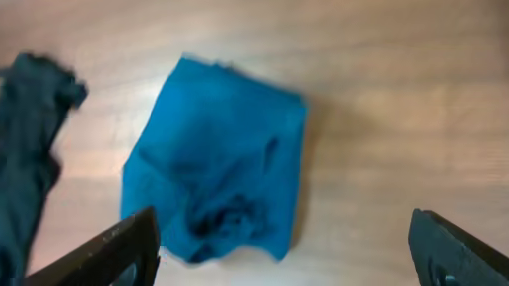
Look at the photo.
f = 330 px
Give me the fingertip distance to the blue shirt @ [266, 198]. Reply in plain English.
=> It measures 26.5 centimeters.
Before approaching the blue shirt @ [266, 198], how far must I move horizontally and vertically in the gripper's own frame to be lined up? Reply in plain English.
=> It's 2.9 centimeters left and 16.6 centimeters down in the gripper's frame.
